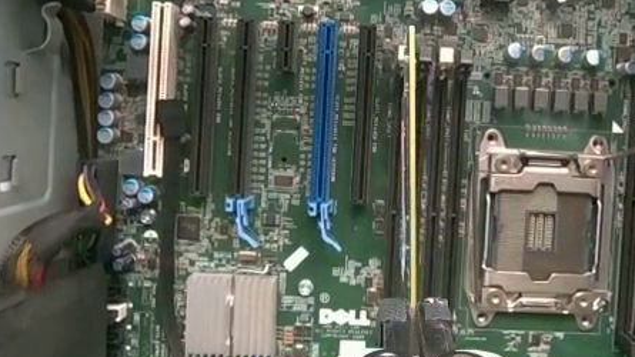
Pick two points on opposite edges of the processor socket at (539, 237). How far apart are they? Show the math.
True size ≈ 8.3 cm
Edges: (536, 311), (543, 151)
Size in pixels = √((543 − 536)² + (311 − 151)²) = 160 px
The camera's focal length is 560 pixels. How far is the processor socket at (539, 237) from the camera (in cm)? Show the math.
Depth = focal length × true size ÷ size in pixels = 560 × 8.3 ÷ 160 = 29.1 cm
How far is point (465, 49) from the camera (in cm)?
29.2
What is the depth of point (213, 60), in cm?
28.2
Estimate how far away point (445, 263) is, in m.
0.291
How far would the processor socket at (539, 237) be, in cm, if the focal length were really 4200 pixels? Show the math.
Depth = focal length × true size ÷ size in pixels = 4200 × 8.3 ÷ 160 = 217.9 cm
